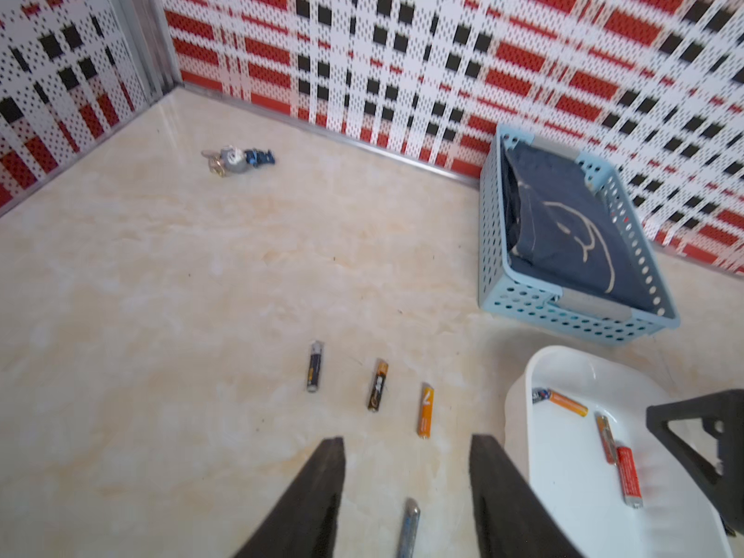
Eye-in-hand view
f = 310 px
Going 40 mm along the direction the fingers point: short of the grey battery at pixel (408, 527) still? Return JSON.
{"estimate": true}
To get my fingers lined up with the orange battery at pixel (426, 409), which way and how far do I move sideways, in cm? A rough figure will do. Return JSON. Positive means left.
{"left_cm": -2}
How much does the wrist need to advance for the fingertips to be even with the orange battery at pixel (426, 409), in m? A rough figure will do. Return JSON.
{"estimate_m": 0.15}
